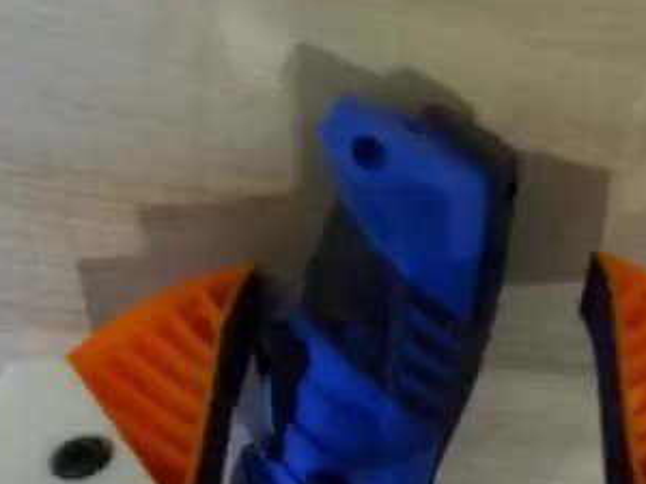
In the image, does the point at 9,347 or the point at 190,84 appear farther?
the point at 9,347

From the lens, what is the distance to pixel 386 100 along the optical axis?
0.183 meters

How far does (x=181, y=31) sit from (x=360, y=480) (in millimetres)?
114

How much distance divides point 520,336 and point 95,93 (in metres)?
0.127

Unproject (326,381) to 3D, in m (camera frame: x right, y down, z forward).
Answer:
(0.001, 0.034, 0.189)

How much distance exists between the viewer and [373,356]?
7.32 inches

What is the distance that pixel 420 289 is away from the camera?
18.2 centimetres

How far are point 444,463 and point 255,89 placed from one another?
0.128 m

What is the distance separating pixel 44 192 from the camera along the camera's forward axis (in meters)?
0.187

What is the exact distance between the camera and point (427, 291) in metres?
0.182

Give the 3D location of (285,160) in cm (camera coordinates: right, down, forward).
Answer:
(-0.9, -1.9, 18.8)

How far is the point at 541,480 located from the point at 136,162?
15.8 centimetres

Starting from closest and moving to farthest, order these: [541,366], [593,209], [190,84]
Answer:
[190,84]
[593,209]
[541,366]

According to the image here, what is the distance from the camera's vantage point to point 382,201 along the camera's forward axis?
7.10 inches

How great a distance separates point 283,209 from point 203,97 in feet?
0.108

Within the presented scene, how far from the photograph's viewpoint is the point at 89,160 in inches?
7.27

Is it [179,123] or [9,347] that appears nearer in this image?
[179,123]

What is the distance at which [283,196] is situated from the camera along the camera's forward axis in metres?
0.192

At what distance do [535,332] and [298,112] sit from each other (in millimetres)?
93

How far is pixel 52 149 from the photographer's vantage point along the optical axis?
0.599ft

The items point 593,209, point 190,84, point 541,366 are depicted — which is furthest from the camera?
point 541,366

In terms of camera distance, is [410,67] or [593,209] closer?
[410,67]

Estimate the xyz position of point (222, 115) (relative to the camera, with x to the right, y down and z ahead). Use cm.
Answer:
(-2.2, -2.9, 18.2)
